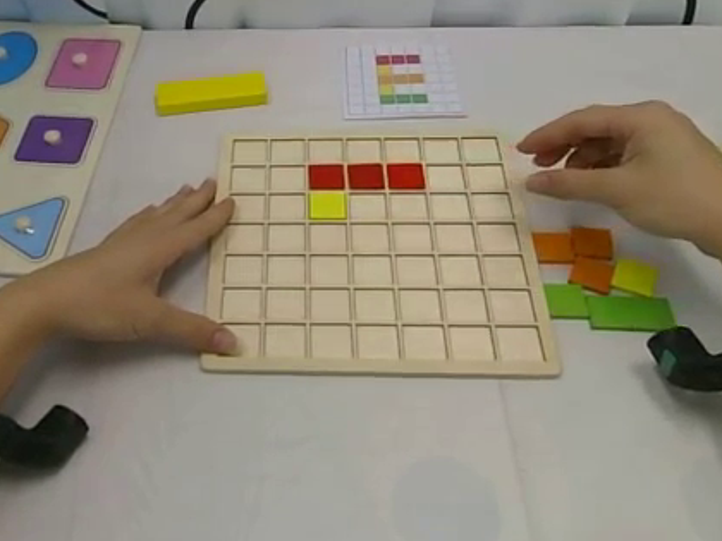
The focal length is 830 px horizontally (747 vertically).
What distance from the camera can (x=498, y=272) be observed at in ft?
1.945

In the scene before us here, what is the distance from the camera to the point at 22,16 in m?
0.692

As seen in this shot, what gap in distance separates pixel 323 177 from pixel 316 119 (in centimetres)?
6.6

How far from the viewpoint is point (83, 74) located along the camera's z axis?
678 millimetres

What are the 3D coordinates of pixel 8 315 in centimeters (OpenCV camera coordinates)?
(-19.8, 3.0, 45.4)

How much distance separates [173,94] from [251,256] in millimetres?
184

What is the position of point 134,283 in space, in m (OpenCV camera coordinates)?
(-0.139, 0.010, 0.504)

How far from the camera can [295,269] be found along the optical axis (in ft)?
1.922

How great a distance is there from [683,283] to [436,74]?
0.858ft

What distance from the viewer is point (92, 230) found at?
23.37 inches

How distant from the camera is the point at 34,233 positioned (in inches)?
22.97

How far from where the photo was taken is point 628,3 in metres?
0.731

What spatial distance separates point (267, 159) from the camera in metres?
0.637

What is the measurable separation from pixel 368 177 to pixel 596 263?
170 mm

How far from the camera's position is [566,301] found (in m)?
0.580

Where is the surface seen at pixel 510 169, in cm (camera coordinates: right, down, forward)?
(11.0, -8.3, 63.8)

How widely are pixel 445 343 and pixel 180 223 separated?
0.648 feet

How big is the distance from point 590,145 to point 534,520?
0.886 feet
